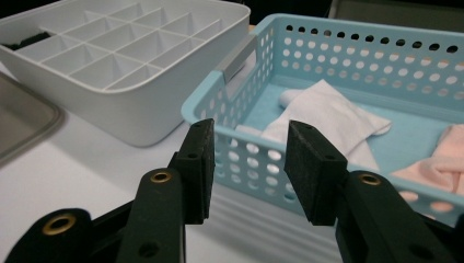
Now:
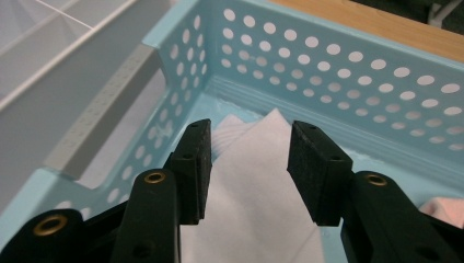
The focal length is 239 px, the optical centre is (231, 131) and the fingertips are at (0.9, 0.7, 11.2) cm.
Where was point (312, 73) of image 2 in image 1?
[343, 58]
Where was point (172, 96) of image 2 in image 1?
[258, 72]
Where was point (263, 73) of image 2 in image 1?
[310, 66]
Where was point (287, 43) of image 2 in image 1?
[325, 40]
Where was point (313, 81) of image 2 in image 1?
[345, 63]
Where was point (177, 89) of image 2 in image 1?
[261, 68]
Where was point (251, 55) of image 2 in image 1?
[302, 53]
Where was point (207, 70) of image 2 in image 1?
[272, 69]
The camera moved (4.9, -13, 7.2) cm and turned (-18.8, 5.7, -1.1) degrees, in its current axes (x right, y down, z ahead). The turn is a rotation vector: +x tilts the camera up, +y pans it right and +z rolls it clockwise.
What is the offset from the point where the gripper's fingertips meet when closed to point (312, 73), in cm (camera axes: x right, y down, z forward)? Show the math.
Match in image 1: (343, 58)
Lens distortion: small
Without the rotation = (343, 58) rotated by (18.8, -5.7, 1.1) degrees = (334, -33)
Parallax in y = -33 - 73 = -106 px
Pixels from centre = -33 - 131 = -164 px
Depth = (focal length * move down - pixels from centre * move ahead) / parallax = (239 * (-13) - (-164) * 7.2) / (-106) = (-3107 - (-1180.8)) / (-106) = -1926.2 / (-106) = 18.2 cm
Right of the camera = (x - centre x) * depth / focal length = (312 - 231) * 18.2 / 239 = 6.2 cm
Down from the camera = (y - centre y) * depth / focal length = (73 - 131) * 18.2 / 239 = -4.4 cm
Offset = (right, down, depth) - fingertips = (6.2, -4.4, 18.2) - (0.9, 0.7, 11.2) = (5.3, -5.1, 7.0) cm
Between the fingers? no
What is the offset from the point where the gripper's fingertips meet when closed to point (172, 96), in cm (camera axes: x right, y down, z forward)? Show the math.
Match in image 1: (258, 72)
Lens distortion: small
Without the rotation = (258, 72) rotated by (18.8, -5.7, 1.1) degrees = (238, -21)
Parallax in y = -21 - 96 = -117 px
Pixels from centre = -21 - 131 = -152 px
Depth = (focal length * move down - pixels from centre * move ahead) / parallax = (239 * (-13) - (-152) * 7.2) / (-117) = (-3107 - (-1094.4)) / (-117) = -2012.6 / (-117) = 17.2 cm
Right of the camera = (x - centre x) * depth / focal length = (172 - 231) * 17.2 / 239 = -4.2 cm
Down from the camera = (y - centre y) * depth / focal length = (96 - 131) * 17.2 / 239 = -2.5 cm
Offset = (right, down, depth) - fingertips = (-4.2, -2.5, 17.2) - (0.9, 0.7, 11.2) = (-5.1, -3.2, 6.0) cm
Between the fingers? no
